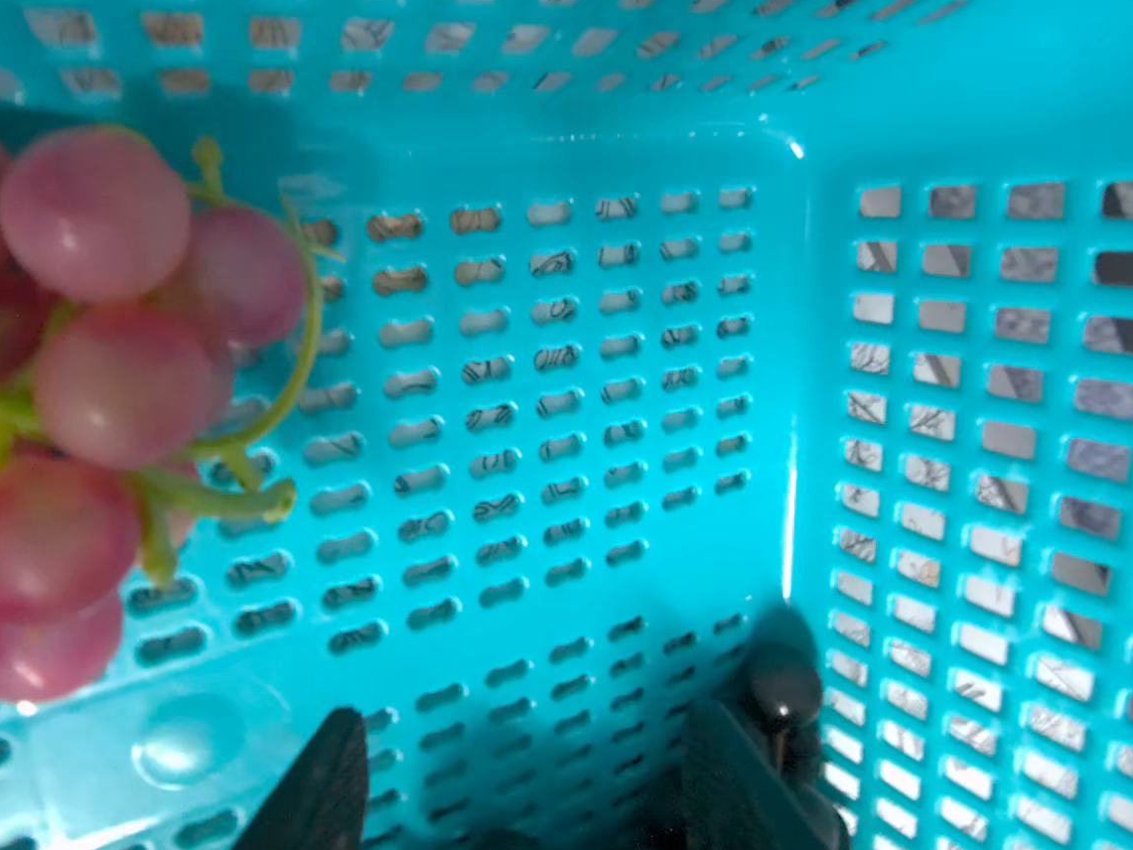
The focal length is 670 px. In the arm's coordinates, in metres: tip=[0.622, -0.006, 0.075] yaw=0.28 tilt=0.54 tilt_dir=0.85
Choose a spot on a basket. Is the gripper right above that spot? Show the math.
Basket: at (1100, 20)
Spot straight below the gripper: (420, 589)
Error right in the picture ≈ 0.085 m
Error up in the picture ≈ 0.093 m
Picture right, in the arm's axes = (cos(yaw), sin(yaw)) = (cos(0.28), sin(0.28)) = (0.961, 0.276)
Picture up, in the arm's axes = (-sin(yaw), cos(yaw)) = (-0.276, 0.961)
Move = error right × picture right + error up × picture up = 0.085 × (0.961, 0.276) + 0.093 × (-0.276, 0.961) = (0.056, 0.113) m
Target = tip + move = (0.622, -0.006) + (0.056, 0.113) = (0.678, 0.107) m
Length of the move = √(0.056² + 0.113²) = 0.126 m
Lined up (within 0.02 m)? 0.126 ≥ 0.02, so no
